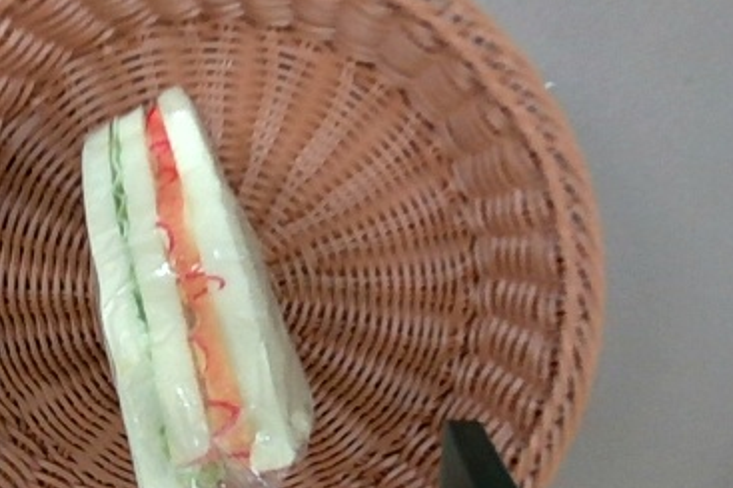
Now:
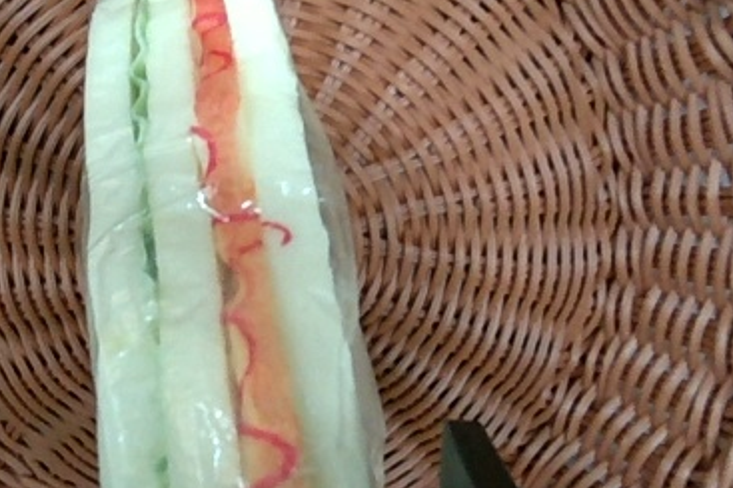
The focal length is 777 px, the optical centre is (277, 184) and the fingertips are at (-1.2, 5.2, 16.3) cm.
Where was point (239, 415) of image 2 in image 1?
[204, 395]
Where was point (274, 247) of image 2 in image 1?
[214, 291]
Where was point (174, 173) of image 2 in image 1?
[149, 253]
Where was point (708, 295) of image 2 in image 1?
[531, 279]
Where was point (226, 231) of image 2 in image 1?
[184, 285]
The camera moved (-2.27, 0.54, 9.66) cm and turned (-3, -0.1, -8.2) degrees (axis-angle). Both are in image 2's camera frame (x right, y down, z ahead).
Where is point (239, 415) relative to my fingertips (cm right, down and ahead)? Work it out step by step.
Same point in image 1: (204, 395)
Lens distortion: small
Without the rotation = (204, 395) rotated by (3, 0.1, 8.2) degrees = (180, 340)
Disparity in y = 340 − 415 = -75 px
Pixels from centre = 340 − 184 = 156 px
Depth = (focal length × move down − pixels from centre × move ahead) / disparity = (777 × 0.54 − 156 × 9.66) / (-75) = (419.58 − 1506.96) / (-75) = -1087.38 / (-75) = 14.5 cm
Right of the camera = (x − centre x) × depth / focal length = (239 − 277) × 14.5 / 777 = -0.7 cm
Down from the camera = (y − centre y) × depth / focal length = (415 − 184) × 14.5 / 777 = 4.3 cm
From the fingertips = (right, down, depth) − fingertips = (-0.7, 4.3, 14.5) − (-1.2, 5.2, 16.3) = (0.5, -0.9, -1.8) cm
Is that point where the fingertips would close? maybe
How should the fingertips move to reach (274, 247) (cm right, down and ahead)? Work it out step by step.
Same point in image 1: (214, 291)
Lens distortion: small
Without the rotation = (214, 291) rotated by (3, 0.1, 8.2) degrees = (204, 240)
Disparity in x = 204 − 274 = -70 px
Pixels from centre = 204 − 277 = -73 px
Depth = (focal length × move right − pixels from centre × move ahead) / disparity = (777 × (-2.27) − (-73) × 9.66) / (-70) = (-1763.79 − (-705.18)) / (-70) = -1058.61 / (-70) = 15.1 cm
Right of the camera = (x − centre x) × depth / focal length = (274 − 277) × 15.1 / 777 = -0.1 cm
Down from the camera = (y − centre y) × depth / focal length = (247 − 184) × 15.1 / 777 = 1.2 cm
From the fingertips = (right, down, depth) − fingertips = (-0.1, 1.2, 15.1) − (-1.2, 5.2, 16.3) = (1.1, -4.0, -1.2) cm
Is that point where the fingertips would close? no
